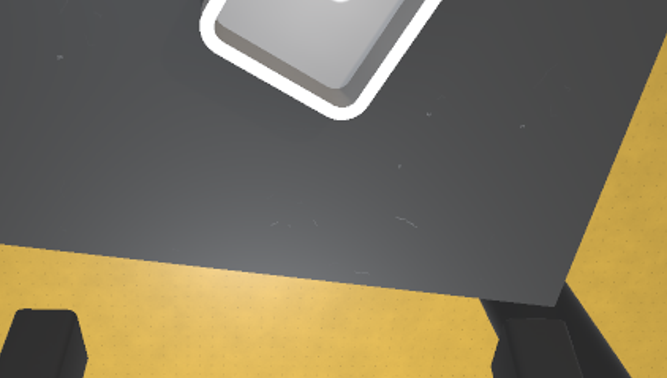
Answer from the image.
depth from camera for the point at column 13, row 223
Options: 82.4 cm | 40.3 cm
40.3 cm
Camera-to-point at column 553, row 212 range?
Options: 44.0 cm | 72.1 cm | 26.8 cm
44.0 cm
How far off is the point at column 236, row 195 from whoever took this picture?
Options: 5.6 cm | 10.9 cm | 41.1 cm | 21.2 cm
41.1 cm
Find the distance between the point at column 297, row 290 and the camera.
Options: 14.7 cm | 31.8 cm | 147.9 cm | 68.6 cm
147.9 cm
Any idea how far the point at column 553, row 212 is from the point at column 100, row 105?
Options: 15.9 cm | 9.9 cm | 25.6 cm | 6.2 cm
25.6 cm
